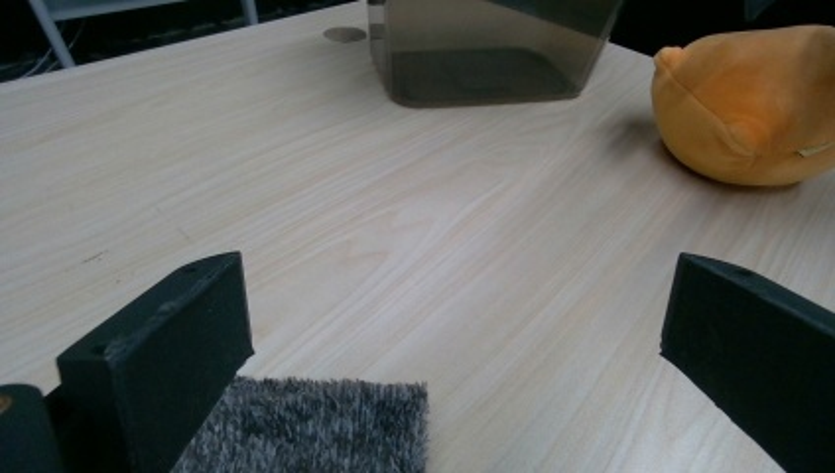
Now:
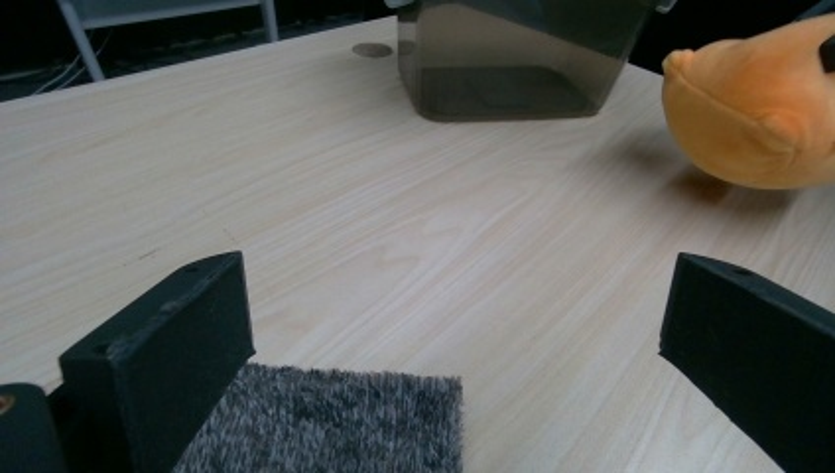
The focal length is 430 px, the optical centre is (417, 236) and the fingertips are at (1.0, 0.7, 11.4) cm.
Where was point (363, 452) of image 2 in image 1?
[315, 470]
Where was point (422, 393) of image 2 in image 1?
[381, 402]
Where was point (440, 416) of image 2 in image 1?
[402, 427]
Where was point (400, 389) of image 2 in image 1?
[358, 399]
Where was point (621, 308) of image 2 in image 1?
[601, 300]
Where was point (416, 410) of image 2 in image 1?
[375, 422]
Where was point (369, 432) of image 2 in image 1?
[322, 448]
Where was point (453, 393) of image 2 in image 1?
[417, 401]
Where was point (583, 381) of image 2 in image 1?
[561, 381]
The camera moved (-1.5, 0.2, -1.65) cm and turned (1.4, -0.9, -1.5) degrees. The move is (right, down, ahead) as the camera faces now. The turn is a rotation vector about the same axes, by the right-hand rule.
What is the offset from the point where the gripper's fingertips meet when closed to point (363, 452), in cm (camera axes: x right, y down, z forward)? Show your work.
In image 1: (315, 470)
Lens distortion: small
With the camera's turn undone = (315, 470) rotated by (-1.4, 0.9, 1.5) degrees = (314, 480)
Parallax in x = 314 - 363 = -49 px
Pixels from centre = 314 - 417 = -103 px
Depth = (focal length * move right - pixels from centre * move ahead) / parallax = (430 * (-1.5) - (-103) * (-1.65)) / (-49) = (-645 - 169.95) / (-49) = -814.95 / (-49) = 16.6 cm
Right of the camera = (x - centre x) * depth / focal length = (363 - 417) * 16.6 / 430 = -2.1 cm
Down from the camera = (y - centre y) * depth / focal length = (452 - 236) * 16.6 / 430 = 8.3 cm
From the fingertips = (right, down, depth) - fingertips = (-2.1, 8.3, 16.6) - (1.0, 0.7, 11.4) = (-3.1, 7.6, 5.2) cm
Between the fingers? no
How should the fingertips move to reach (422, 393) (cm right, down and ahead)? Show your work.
In image 1: (381, 402)
Lens distortion: small
With the camera's turn undone = (381, 402) rotated by (-1.4, 0.9, 1.5) degrees = (383, 413)
Parallax in x = 383 - 422 = -39 px
Pixels from centre = 383 - 417 = -34 px
Depth = (focal length * move right - pixels from centre * move ahead) / parallax = (430 * (-1.5) - (-34) * (-1.65)) / (-39) = (-645 - 56.1) / (-39) = -701.1 / (-39) = 18.0 cm
Right of the camera = (x - centre x) * depth / focal length = (422 - 417) * 18.0 / 430 = 0.2 cm
Down from the camera = (y - centre y) * depth / focal length = (393 - 236) * 18.0 / 430 = 6.6 cm
From the fingertips = (right, down, depth) - fingertips = (0.2, 6.6, 18.0) - (1.0, 0.7, 11.4) = (-0.8, 5.9, 6.6) cm
Between the fingers? no
